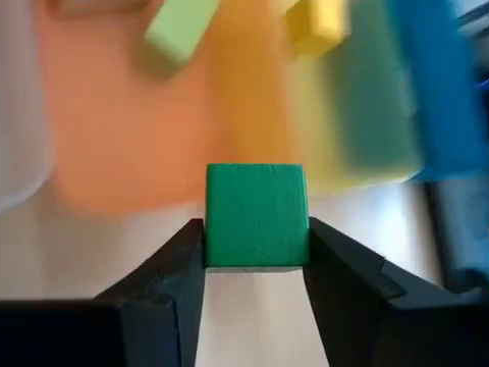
### width of the green cube at [256, 198] less than 0.05 m?
Yes

### in the picture, is the orange bin at [143, 126] down or up relative to the green cube at [256, 198]?
up

### To reach the orange bin at [143, 126], does the green cube at [256, 198] need to go left or right, judging by the image?
left

### Would carrying the orange bin at [143, 126] to the green cube at [256, 198] move it farther from the camera or closer to the camera?
closer

